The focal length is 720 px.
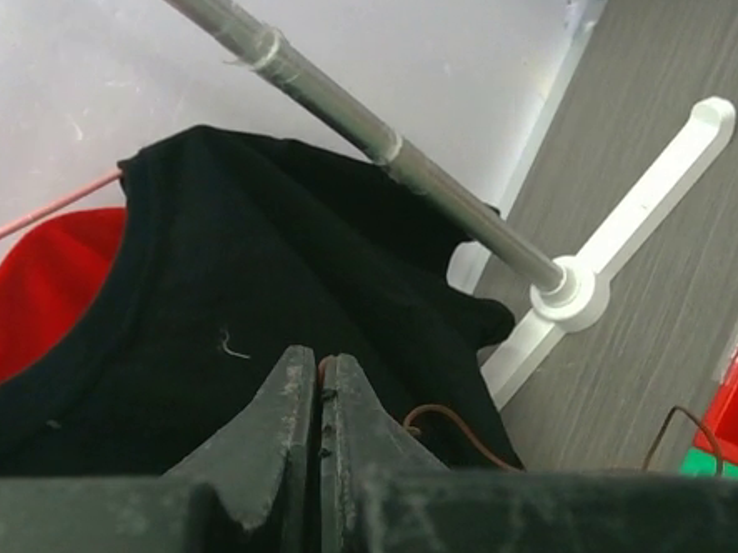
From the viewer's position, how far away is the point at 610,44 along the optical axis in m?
0.71

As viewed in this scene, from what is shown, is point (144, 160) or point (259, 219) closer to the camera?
point (144, 160)

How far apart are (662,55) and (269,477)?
67.4cm

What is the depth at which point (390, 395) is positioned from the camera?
446 mm

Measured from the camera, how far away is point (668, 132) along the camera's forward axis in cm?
61.6

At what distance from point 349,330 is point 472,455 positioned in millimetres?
122

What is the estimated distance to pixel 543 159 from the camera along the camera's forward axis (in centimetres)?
70.4

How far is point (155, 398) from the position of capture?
311mm

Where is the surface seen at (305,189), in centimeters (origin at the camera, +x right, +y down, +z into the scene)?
(-4.1, -5.5, 45.6)

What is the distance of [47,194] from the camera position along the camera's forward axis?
0.48 meters

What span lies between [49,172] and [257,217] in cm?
16.7

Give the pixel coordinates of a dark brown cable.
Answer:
(470, 437)

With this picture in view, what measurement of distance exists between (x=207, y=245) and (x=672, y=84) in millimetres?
459

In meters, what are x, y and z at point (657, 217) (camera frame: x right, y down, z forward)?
(0.226, -0.047, 0.579)

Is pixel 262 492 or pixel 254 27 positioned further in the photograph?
pixel 254 27

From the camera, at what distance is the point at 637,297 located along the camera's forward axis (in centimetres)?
57.0

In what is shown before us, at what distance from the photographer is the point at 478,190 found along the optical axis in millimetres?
710

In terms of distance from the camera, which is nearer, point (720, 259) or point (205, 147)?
point (205, 147)
